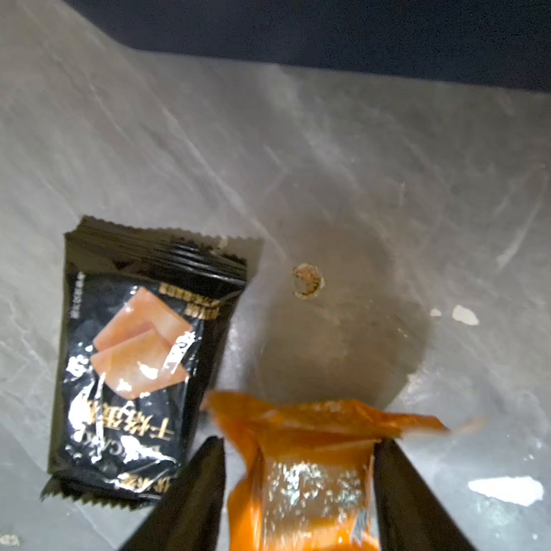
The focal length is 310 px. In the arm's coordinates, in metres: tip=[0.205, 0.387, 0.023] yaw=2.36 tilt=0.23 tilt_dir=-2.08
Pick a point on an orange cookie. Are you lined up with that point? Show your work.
Orange cookie: at (301, 487)
Spot straight below the gripper: (295, 454)
Gap right in the picture: about 0.002 m
Gap up in the picture: about 0.001 m
Picture right, in the arm's axes = (cos(yaw), sin(yaw)) = (cos(2.36), sin(2.36)) = (-0.710, 0.704)
Picture up, in the arm's axes = (-sin(yaw), cos(yaw)) = (-0.704, -0.710)
Move = gap right * picture right + gap up * picture up = 0.002 * (-0.710, 0.704) + 0.001 * (-0.704, -0.710) = (-0.002, 0.001) m
Goal = tip + move = (0.205, 0.387) + (-0.002, 0.001) = (0.203, 0.388) m
Distance to move = sqrt((-0.002)^2 + 0.001^2) = 0.002 m
Lined up (within 0.02 m)? 0.002 < 0.02, so yes
